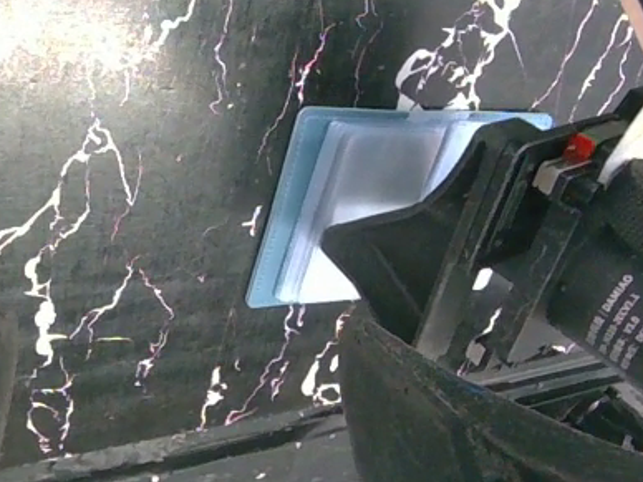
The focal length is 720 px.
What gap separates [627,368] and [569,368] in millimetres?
356

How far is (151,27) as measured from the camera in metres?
0.249

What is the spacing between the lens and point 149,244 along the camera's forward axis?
11.79 inches

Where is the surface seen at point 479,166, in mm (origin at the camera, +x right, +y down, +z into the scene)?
(51, -25, 253)

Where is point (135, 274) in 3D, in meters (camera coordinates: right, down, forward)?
(-0.081, 0.014, 0.303)

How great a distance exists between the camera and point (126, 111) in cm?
26.0

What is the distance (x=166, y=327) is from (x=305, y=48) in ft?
0.461

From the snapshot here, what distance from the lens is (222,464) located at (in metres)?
0.419

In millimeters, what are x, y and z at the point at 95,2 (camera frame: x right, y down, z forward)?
(-76, -81, 232)

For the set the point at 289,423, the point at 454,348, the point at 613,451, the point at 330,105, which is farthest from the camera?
the point at 289,423

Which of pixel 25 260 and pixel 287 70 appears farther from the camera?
pixel 287 70

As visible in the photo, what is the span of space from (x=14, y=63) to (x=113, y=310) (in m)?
0.122

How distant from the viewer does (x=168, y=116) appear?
272mm

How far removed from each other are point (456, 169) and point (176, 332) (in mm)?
154

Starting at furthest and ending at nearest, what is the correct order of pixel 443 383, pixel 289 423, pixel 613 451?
pixel 289 423, pixel 443 383, pixel 613 451

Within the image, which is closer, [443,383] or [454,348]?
[443,383]

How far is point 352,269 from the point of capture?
30.6 cm

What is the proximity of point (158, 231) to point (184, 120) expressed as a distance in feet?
0.167

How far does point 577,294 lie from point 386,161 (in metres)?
0.114

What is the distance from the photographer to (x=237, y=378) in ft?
1.247

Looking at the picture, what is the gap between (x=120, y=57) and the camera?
248 mm

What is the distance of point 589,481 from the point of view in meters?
0.071

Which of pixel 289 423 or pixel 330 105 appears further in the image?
pixel 289 423
